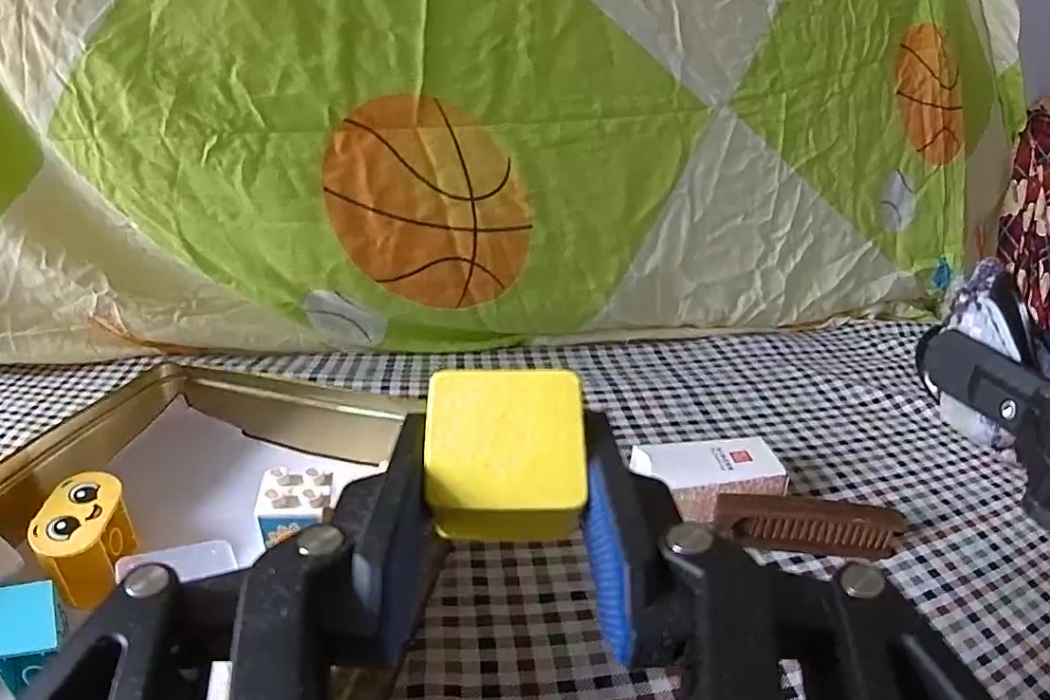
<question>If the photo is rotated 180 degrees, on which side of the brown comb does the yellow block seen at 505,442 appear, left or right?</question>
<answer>right</answer>
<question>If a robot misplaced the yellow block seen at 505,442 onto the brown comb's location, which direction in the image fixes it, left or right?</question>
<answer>left</answer>
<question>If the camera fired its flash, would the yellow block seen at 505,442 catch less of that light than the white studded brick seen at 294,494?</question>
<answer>no</answer>
